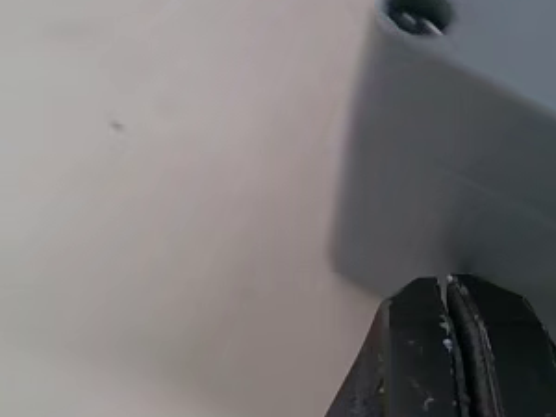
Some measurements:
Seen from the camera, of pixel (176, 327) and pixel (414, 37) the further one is pixel (176, 327).
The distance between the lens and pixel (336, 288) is 118 mm.
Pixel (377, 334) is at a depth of 80 mm.
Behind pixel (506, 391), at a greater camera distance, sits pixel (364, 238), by 32 mm.
